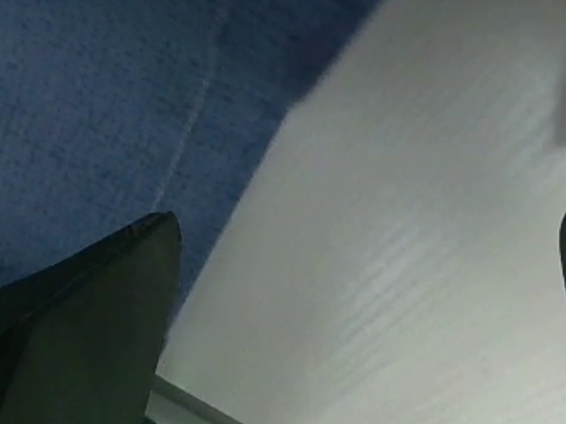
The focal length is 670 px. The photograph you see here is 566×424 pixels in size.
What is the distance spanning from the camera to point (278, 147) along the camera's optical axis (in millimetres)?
171

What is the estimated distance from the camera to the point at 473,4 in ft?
0.42

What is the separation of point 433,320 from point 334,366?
45 millimetres

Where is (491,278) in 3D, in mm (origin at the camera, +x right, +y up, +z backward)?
(57, -18, -179)

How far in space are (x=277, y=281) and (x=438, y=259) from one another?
0.170 ft

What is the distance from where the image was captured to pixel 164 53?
160 millimetres

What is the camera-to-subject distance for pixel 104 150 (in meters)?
0.19

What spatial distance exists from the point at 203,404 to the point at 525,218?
159 mm

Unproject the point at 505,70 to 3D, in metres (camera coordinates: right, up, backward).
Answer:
(0.048, 0.030, -0.137)

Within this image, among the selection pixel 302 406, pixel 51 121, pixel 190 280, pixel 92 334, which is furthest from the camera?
pixel 302 406

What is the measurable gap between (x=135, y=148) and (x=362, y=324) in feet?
0.28

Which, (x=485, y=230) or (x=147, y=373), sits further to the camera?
(x=485, y=230)

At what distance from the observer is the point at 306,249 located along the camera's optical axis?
7.62 inches

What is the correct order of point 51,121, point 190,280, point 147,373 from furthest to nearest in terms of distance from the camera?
1. point 190,280
2. point 51,121
3. point 147,373

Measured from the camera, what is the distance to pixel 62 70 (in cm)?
17.8

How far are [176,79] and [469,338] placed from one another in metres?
0.11

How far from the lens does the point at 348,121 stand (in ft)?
0.52

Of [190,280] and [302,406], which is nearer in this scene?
[190,280]

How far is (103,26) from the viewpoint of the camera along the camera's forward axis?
0.16 m

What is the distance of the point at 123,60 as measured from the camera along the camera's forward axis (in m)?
0.17

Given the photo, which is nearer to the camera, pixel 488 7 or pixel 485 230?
pixel 488 7

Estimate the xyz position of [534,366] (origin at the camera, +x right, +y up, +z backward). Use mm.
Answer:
(76, -47, -199)

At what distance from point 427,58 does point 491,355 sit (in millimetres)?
102
